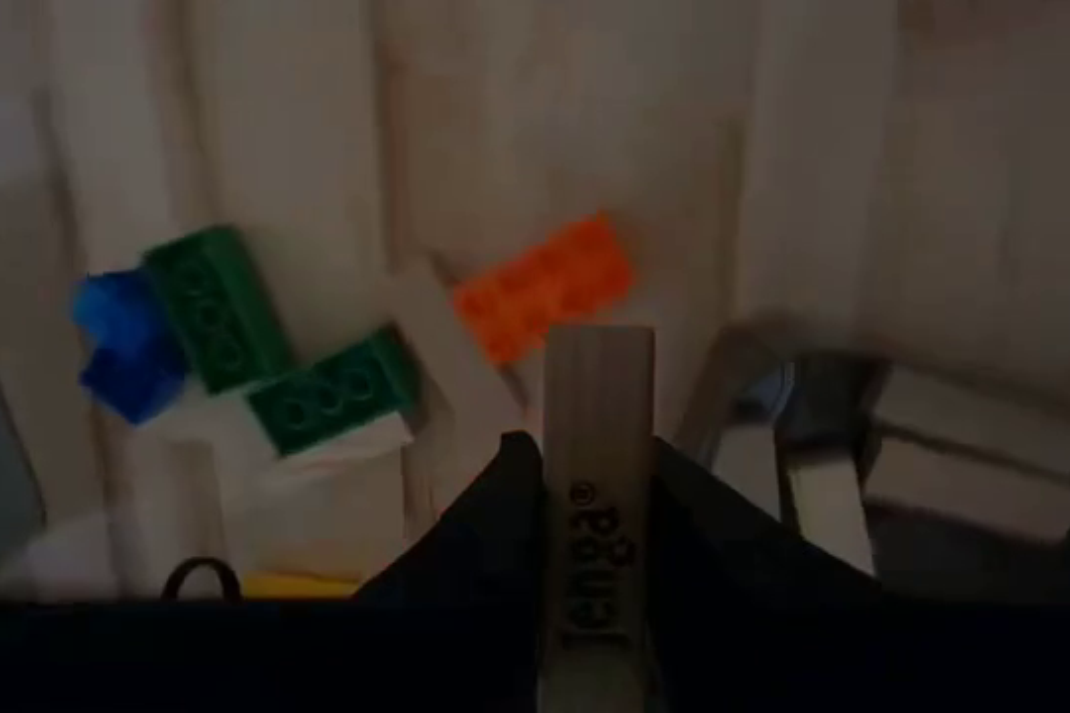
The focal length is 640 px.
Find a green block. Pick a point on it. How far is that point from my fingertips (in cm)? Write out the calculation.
Where the fingertips would meet: at (597, 474), depth ≈ 11.0 cm
Green block: at (201, 270), depth ≈ 24.9 cm
Forward = object depth - fingertip depth = 24.9 - 11.0 = 13.9 cm
Right of the fingertips ≈ -14.2 cm
Down from the fingertips ≈ -5.5 cm
Straight-line distance = √(forward² + right² + down²) = √(13.9² + (-14.2)² + (-5.5)²) = 20.6 cm
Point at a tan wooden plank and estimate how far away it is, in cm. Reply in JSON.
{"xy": [597, 434], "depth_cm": 9.2}
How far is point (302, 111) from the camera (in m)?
0.25
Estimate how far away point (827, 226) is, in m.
0.23
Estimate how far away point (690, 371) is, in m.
0.26
